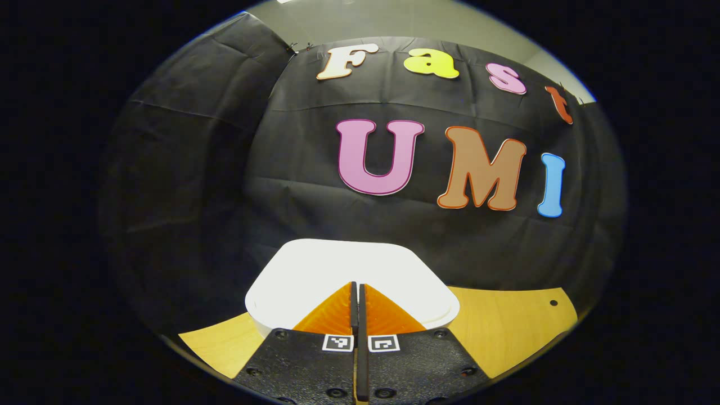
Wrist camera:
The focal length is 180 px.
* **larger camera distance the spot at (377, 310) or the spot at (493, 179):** The spot at (493, 179)
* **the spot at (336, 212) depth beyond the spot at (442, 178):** 12 centimetres
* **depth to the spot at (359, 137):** 59 centimetres
